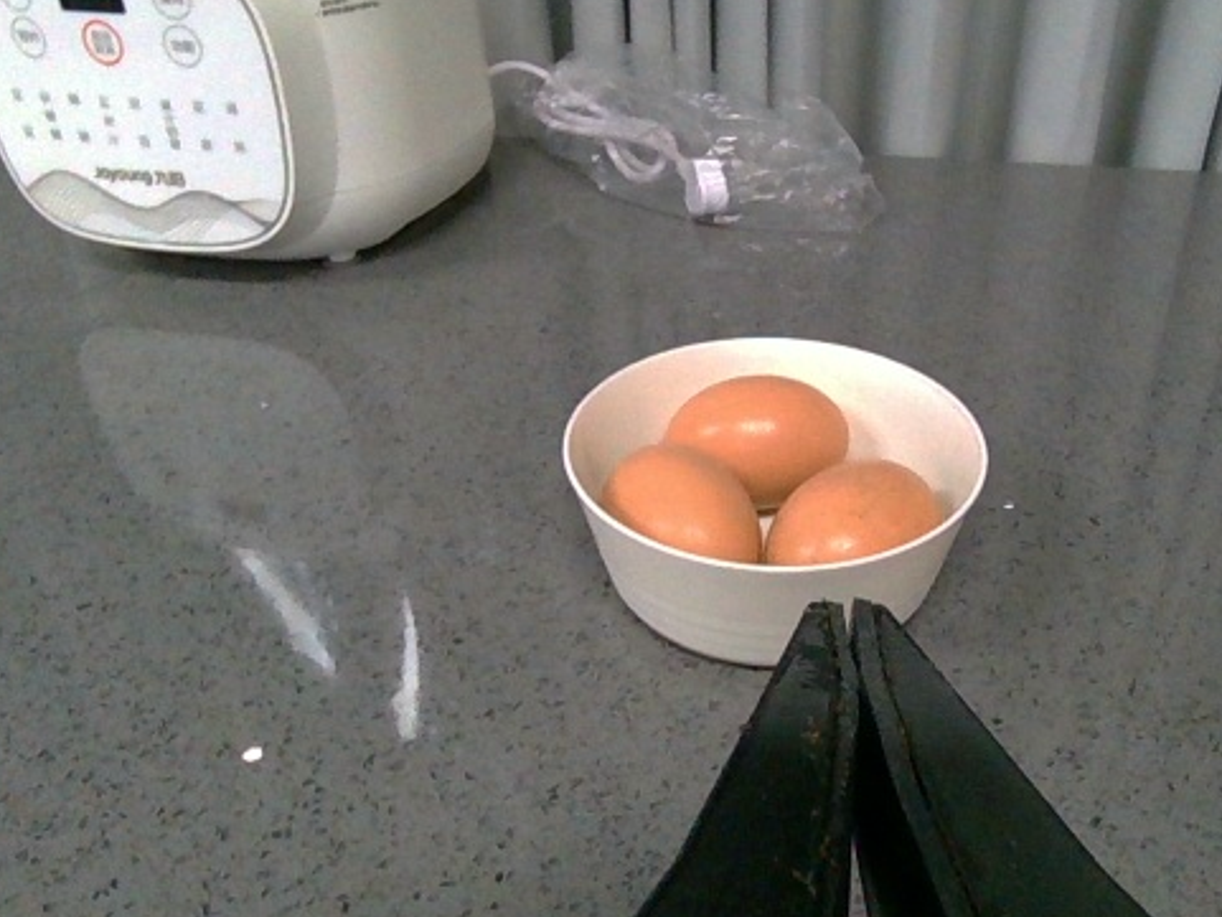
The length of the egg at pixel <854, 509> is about 4.6cm.
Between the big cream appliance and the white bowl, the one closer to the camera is the white bowl.
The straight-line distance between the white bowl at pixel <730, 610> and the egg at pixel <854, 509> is 4.1cm.
